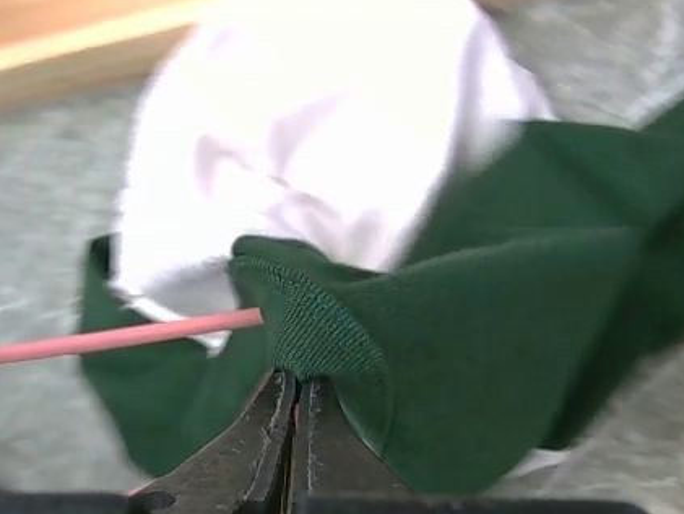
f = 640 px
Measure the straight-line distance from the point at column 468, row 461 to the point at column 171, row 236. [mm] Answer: 211
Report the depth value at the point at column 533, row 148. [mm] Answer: 314
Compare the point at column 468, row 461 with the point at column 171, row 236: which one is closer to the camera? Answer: point at column 468, row 461
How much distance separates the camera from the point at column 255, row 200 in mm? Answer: 330
